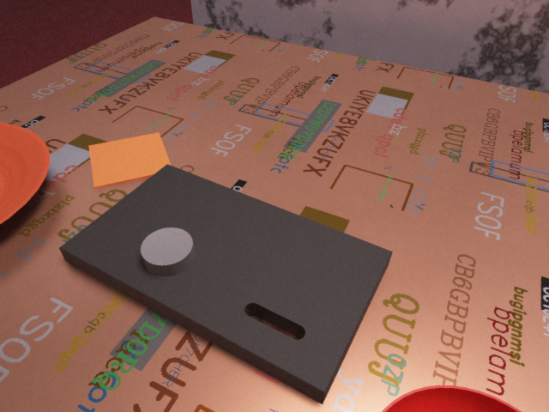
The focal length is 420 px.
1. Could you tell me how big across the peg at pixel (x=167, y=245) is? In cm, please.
about 3 cm
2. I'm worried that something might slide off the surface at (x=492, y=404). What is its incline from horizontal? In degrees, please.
about 80 deg
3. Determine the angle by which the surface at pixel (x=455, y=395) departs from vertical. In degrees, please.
about 11 deg
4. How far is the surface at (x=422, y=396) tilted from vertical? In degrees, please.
about 11 deg
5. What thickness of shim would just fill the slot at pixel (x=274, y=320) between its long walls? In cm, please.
about 1 cm
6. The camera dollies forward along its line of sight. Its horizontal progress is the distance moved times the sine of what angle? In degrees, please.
about 48 deg
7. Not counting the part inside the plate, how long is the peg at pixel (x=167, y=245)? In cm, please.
about 1 cm
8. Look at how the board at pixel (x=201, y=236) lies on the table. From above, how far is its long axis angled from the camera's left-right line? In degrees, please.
about 30 deg
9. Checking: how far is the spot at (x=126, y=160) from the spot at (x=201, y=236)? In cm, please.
about 13 cm
